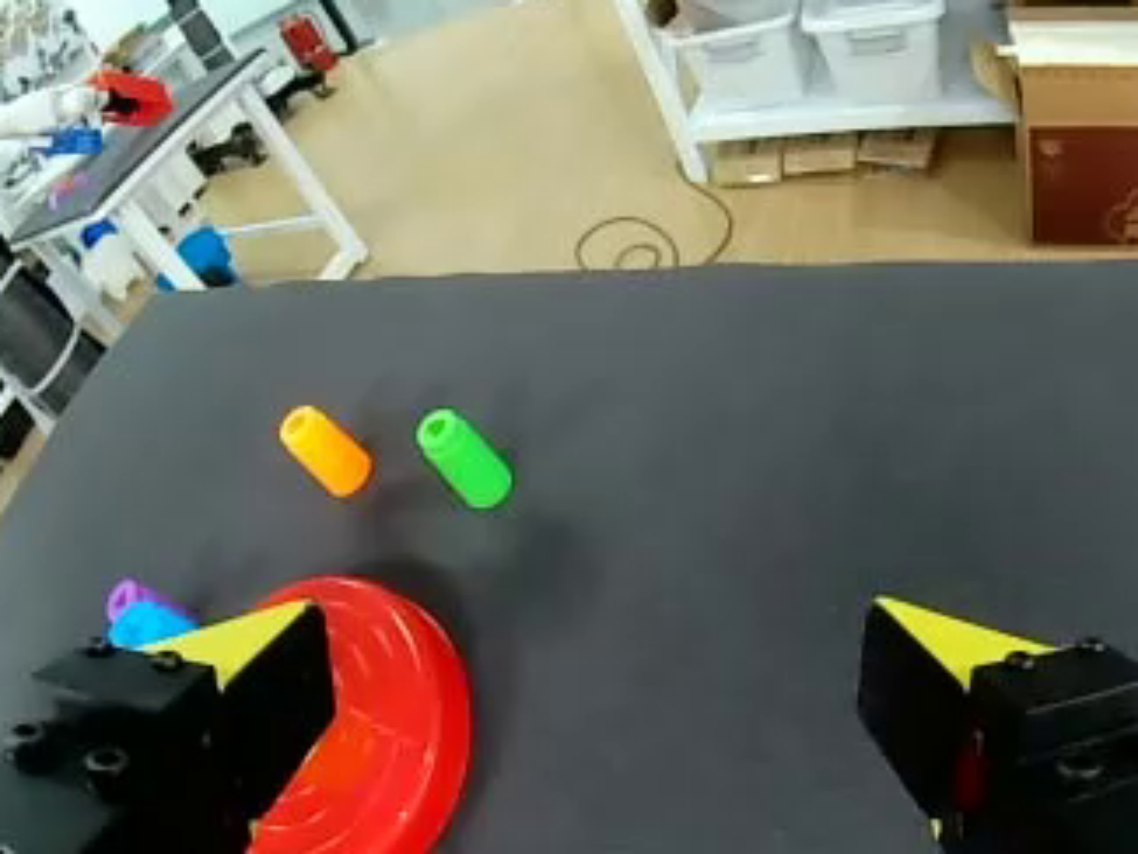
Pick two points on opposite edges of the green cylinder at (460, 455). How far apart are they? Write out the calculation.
Actual span: about 5.8 cm
Opposite edges: (424, 419), (503, 498)
Span in pixels = sqrt((503 - 424)^2 + (498 - 419)^2) = 112 px
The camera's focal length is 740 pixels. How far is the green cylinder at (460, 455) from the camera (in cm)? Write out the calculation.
Distance from the camera = focal length * actual span / span in pixels = 740 * 5.8 / 112 = 38.3 cm
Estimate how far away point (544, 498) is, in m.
0.37
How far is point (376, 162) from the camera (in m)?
2.77
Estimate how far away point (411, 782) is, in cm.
26.3
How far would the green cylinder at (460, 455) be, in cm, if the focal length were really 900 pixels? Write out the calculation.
Distance from the camera = focal length * actual span / span in pixels = 900 * 5.8 / 112 = 46.6 cm
